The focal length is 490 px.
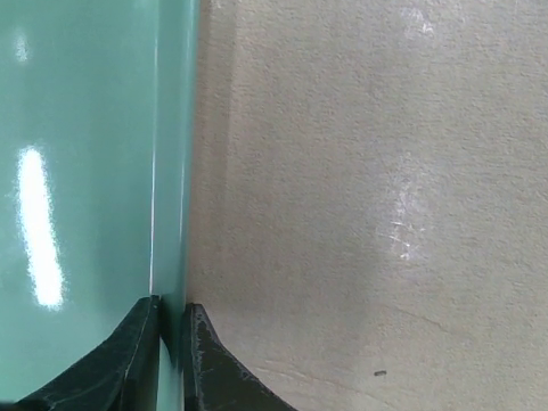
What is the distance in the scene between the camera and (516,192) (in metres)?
0.147

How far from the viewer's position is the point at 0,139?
0.413ft

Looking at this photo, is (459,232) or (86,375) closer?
(86,375)

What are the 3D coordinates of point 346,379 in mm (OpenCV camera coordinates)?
(23, 57, 161)

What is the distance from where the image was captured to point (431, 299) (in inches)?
6.09

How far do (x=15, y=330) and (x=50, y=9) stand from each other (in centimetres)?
9.7

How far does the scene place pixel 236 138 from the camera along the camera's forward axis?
13.6cm

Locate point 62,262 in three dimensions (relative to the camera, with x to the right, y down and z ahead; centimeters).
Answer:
(-6.3, 1.7, 13.9)

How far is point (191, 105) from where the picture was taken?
13.1 centimetres

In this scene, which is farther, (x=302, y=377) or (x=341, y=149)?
(x=302, y=377)

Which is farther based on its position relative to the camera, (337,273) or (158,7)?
(337,273)

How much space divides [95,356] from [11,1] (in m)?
0.090

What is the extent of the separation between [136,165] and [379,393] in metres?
0.107

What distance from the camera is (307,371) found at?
159 millimetres

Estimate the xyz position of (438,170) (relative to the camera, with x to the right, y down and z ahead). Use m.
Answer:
(0.044, -0.009, 0.143)

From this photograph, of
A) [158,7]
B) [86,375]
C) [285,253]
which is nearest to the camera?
[86,375]

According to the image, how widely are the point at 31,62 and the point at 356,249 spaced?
0.341 ft

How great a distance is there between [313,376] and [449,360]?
43 mm

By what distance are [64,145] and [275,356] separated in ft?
0.301

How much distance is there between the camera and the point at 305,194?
14.2 centimetres

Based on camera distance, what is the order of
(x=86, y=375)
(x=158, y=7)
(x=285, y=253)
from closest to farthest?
(x=86, y=375) → (x=158, y=7) → (x=285, y=253)

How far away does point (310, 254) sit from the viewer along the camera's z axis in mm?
147

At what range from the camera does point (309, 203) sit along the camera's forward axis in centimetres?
14.3
